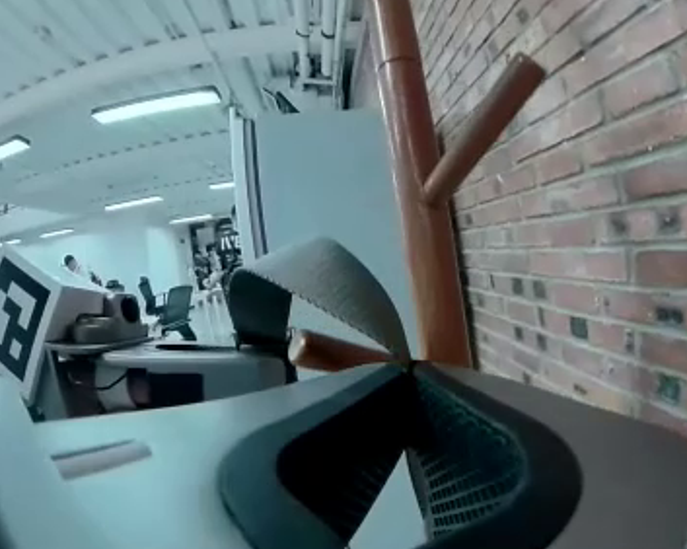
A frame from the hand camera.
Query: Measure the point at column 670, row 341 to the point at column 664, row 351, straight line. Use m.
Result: 0.020m.
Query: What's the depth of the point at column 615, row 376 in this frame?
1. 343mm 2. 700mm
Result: 1
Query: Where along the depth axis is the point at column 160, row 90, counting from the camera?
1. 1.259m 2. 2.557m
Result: 2
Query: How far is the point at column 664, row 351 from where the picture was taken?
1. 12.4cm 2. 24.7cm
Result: 2
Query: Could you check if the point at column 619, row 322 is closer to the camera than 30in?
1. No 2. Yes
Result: 2
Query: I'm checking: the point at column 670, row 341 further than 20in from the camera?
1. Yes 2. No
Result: 2
